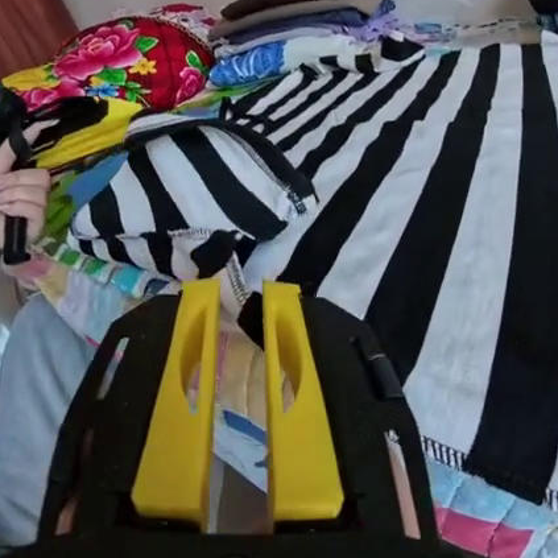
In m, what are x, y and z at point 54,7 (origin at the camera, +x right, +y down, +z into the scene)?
(-1.026, -1.319, 1.297)

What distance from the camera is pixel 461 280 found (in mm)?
228

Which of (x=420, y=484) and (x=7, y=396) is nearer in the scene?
(x=420, y=484)

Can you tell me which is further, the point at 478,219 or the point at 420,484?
the point at 478,219

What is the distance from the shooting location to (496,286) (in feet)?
0.703

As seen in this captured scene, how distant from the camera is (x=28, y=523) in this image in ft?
1.106

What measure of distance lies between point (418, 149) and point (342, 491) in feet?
1.233

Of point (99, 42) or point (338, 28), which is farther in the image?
point (99, 42)

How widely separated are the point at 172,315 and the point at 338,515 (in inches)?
2.52

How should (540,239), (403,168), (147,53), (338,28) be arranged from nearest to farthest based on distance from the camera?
1. (540,239)
2. (403,168)
3. (338,28)
4. (147,53)

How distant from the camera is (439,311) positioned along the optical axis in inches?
8.57

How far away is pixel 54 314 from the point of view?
1.717ft

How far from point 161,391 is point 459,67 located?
69.1cm

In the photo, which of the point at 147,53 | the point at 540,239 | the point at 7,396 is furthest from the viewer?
the point at 147,53

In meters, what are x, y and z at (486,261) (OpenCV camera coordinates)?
(0.139, -0.012, 0.231)

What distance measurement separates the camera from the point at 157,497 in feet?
0.187

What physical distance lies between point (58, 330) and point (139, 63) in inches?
34.67

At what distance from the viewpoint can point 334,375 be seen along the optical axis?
8.5 cm

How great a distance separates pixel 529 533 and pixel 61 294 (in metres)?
0.621

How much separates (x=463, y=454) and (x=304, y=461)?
0.136m

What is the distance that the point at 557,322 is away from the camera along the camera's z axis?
0.596 ft

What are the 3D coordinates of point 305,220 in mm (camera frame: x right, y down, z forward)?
(24, -53, 337)

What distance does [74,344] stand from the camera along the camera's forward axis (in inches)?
19.92
